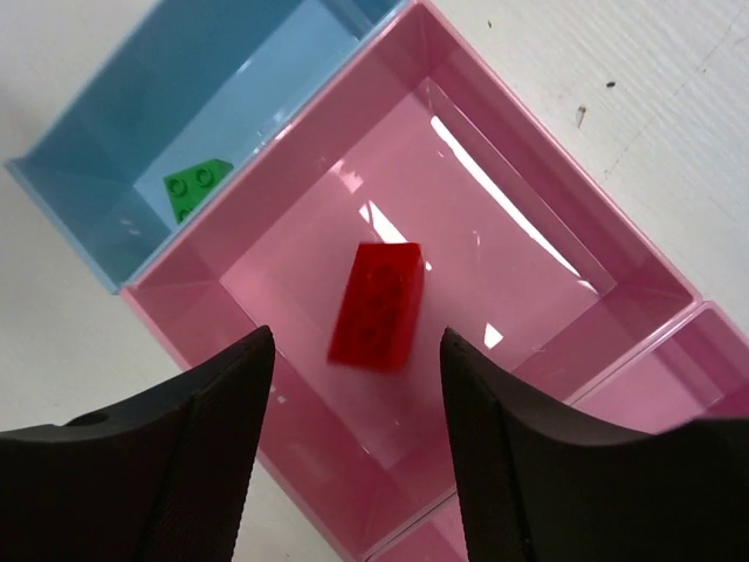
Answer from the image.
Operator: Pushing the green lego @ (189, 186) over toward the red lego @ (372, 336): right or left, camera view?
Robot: Right.
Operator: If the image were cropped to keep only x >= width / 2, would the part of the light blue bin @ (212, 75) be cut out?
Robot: Yes.
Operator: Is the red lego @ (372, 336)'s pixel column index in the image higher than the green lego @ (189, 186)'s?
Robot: Yes.
